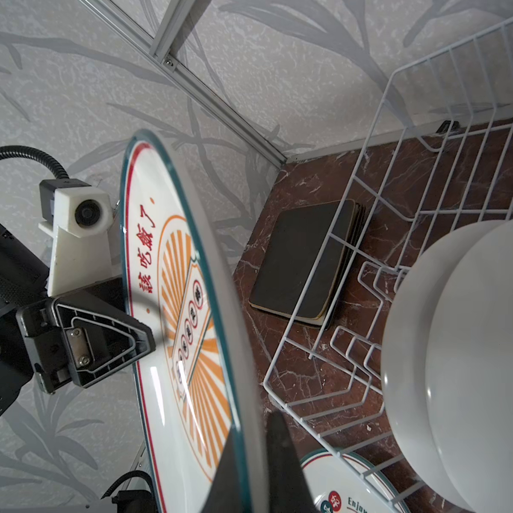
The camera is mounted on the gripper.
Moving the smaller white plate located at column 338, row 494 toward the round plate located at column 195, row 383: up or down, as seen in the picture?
up
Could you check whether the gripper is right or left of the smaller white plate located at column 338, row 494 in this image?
left
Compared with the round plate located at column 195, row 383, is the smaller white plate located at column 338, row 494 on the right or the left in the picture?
right
